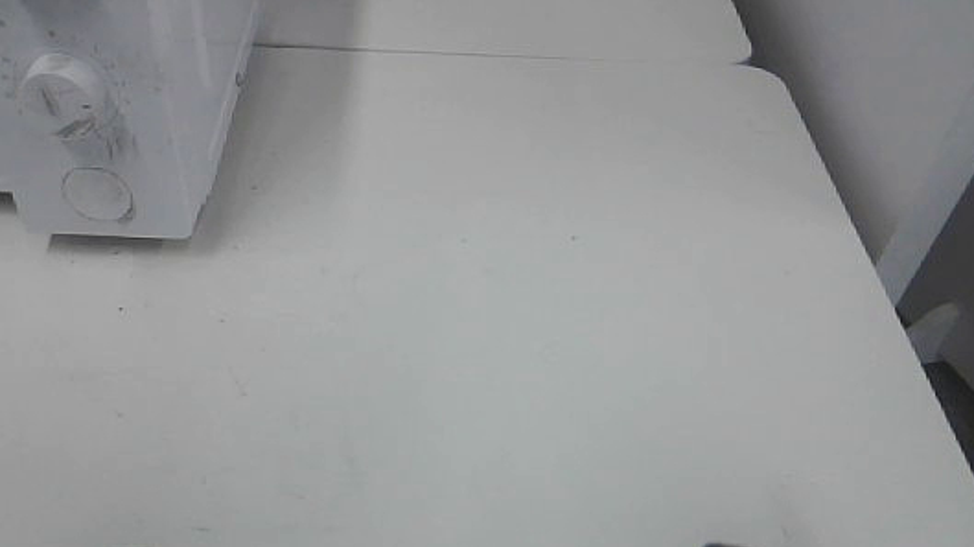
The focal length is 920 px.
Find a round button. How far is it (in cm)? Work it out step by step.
Pixel: (98, 194)
Edge pixels: (63, 194), (131, 194)
Span in the image = 131 - 63 = 68 px
Physical span: about 3.6 cm
Distance = focal length * physical span / span in the image = 920 * 3.6 / 68 = 48.7 cm
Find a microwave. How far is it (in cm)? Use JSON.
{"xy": [65, 89], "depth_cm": 43.4}
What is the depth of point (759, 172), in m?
0.599
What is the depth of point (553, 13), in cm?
74.0
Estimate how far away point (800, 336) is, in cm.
49.5
